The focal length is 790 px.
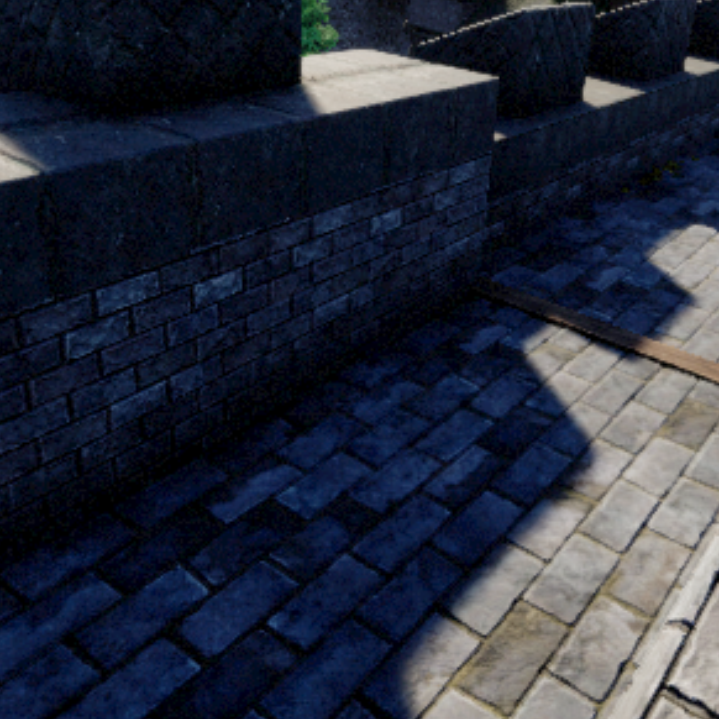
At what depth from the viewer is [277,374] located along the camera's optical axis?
477 cm

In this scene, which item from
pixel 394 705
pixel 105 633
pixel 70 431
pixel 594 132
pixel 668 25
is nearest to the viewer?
pixel 394 705

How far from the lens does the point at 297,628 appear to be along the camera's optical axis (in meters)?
3.51

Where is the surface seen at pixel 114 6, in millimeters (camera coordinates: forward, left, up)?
(3803, 1151, 1710)

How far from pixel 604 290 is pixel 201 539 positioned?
387cm

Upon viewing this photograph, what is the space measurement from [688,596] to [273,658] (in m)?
1.77

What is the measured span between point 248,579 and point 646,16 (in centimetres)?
786

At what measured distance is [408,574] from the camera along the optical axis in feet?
12.3

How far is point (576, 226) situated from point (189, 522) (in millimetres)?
4990

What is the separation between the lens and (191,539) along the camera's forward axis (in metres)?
3.99

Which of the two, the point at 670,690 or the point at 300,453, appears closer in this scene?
the point at 670,690

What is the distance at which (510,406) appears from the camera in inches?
193

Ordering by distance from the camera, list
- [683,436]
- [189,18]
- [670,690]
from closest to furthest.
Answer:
[670,690]
[189,18]
[683,436]

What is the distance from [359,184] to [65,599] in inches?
100

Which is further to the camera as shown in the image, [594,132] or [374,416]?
[594,132]

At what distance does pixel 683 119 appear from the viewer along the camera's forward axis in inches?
374

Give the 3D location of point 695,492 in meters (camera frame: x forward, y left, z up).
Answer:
(4.19, -1.83, -0.71)

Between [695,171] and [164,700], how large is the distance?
851 centimetres

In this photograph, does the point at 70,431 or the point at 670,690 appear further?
the point at 70,431

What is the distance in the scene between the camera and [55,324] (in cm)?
355

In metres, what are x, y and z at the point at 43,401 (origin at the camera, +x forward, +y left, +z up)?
(3.66, 1.31, -0.14)

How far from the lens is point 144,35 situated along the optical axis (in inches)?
157

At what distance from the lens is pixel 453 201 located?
5493mm
